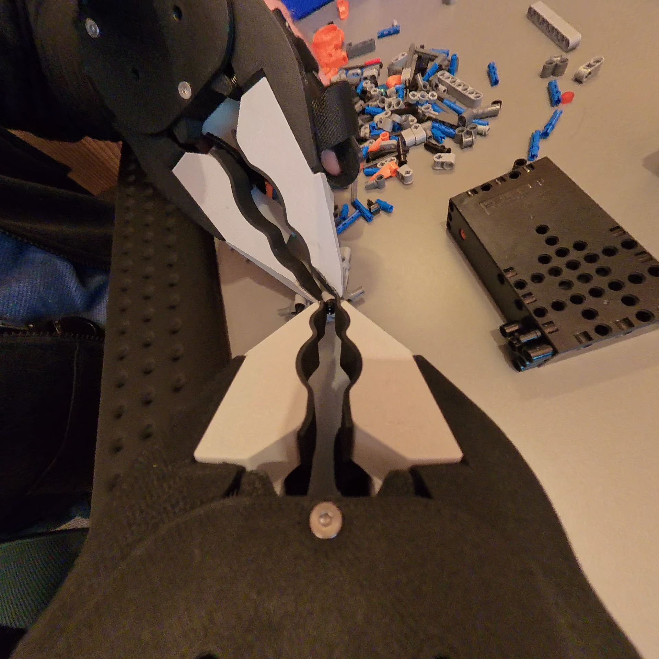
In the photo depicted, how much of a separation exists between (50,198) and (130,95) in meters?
0.210

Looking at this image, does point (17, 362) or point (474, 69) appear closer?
point (17, 362)

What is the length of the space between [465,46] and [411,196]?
18.1 cm

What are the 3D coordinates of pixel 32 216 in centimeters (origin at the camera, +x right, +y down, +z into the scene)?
(-25.8, -9.8, 24.0)

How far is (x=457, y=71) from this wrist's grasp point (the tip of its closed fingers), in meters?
0.259

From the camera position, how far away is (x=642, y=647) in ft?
0.320

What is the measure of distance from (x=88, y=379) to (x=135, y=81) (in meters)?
0.221

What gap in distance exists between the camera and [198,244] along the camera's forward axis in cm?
23.6

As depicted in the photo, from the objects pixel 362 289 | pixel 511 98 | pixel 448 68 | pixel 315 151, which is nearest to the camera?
pixel 315 151

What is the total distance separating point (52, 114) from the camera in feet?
0.863

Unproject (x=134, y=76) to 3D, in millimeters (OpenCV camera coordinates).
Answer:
(-85, -110, 120)

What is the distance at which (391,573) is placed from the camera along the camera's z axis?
43mm

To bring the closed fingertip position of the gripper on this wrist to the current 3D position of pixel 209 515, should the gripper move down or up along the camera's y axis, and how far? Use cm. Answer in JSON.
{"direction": "down", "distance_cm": 4.8}

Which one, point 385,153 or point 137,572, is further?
point 385,153

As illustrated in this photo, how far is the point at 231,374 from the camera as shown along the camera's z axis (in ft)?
0.284

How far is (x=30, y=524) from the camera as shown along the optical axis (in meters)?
0.259

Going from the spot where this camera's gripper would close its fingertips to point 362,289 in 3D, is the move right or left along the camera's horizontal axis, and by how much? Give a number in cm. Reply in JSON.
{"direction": "right", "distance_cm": 2.1}

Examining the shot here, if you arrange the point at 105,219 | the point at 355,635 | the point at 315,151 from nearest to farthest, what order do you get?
the point at 355,635 → the point at 315,151 → the point at 105,219

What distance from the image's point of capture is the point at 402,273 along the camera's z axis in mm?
184

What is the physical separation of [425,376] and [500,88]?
27.0 centimetres

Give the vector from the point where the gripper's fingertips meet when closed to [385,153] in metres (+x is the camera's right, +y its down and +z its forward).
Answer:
(0.046, -0.129, 0.074)

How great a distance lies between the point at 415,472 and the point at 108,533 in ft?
0.200

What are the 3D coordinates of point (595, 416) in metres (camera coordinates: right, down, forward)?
(0.121, 0.040, 0.126)

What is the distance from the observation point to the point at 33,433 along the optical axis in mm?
207

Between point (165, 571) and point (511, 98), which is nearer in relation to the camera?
point (165, 571)

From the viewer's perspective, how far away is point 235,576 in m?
0.043

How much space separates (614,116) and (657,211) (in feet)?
0.268
